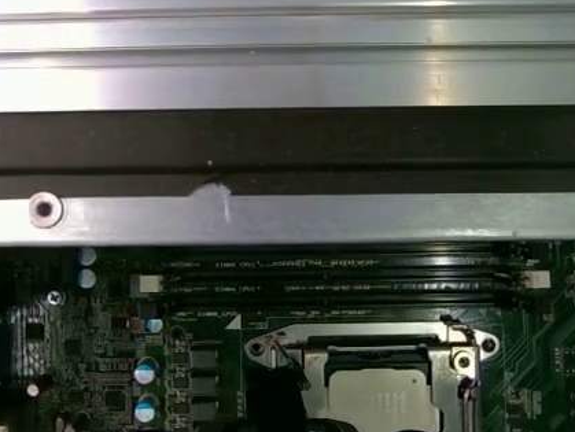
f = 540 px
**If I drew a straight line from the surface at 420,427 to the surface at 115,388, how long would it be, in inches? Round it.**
5 in

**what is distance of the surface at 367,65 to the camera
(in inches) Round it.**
10 in

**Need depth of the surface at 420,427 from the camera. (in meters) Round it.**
0.22 m

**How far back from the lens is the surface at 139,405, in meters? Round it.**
0.21 m

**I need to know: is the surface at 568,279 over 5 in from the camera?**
yes

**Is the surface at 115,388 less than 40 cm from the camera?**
yes

